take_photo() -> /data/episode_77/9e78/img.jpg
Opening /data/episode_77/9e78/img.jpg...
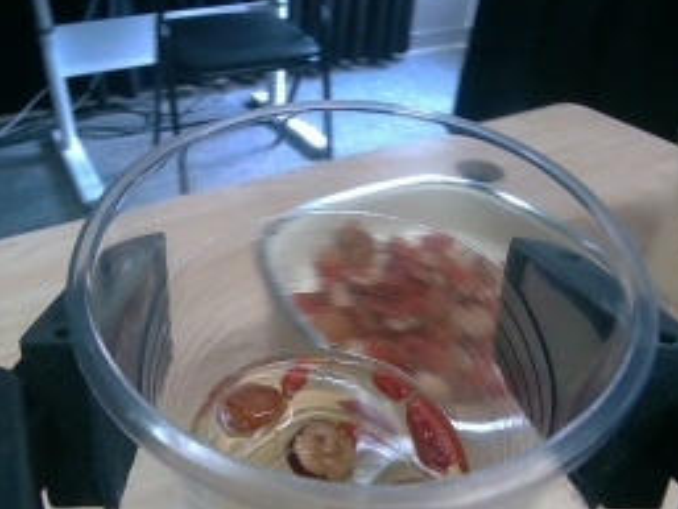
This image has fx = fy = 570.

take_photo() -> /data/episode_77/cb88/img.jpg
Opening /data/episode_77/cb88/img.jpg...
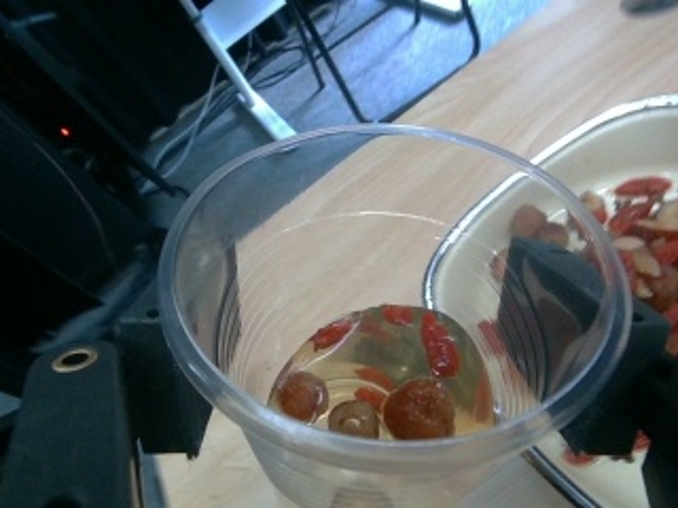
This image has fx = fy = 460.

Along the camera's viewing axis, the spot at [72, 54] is 5.4 ft out.
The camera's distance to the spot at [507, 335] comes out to 0.4 ft.
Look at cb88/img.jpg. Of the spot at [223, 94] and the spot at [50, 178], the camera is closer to the spot at [50, 178].
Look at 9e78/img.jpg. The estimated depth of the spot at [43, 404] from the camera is 0.2 ft.
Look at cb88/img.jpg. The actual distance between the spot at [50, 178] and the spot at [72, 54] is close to 2.6 ft.
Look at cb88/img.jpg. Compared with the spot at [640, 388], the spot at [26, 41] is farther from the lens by 3.3 ft.
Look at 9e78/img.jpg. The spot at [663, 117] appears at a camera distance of 4.6 ft.
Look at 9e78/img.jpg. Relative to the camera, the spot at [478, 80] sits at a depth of 5.2 ft.
